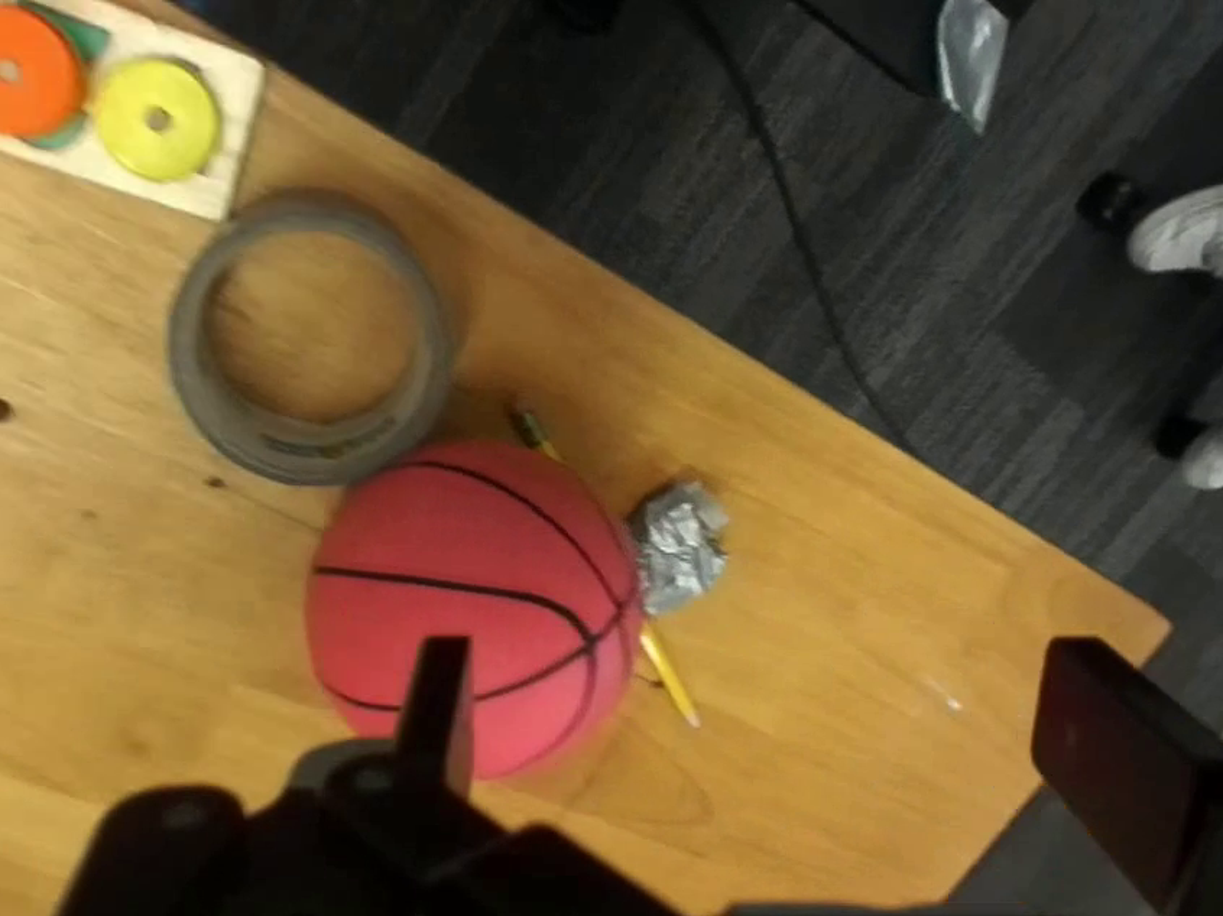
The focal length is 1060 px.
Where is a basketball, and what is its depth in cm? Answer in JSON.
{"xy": [474, 546], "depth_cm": 33.3}
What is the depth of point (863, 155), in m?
1.310
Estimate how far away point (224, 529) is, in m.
0.412
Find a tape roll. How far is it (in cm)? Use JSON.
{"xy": [295, 450], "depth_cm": 37.1}
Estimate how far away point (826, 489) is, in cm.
45.8
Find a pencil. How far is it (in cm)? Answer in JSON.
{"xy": [519, 416], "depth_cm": 41.3}
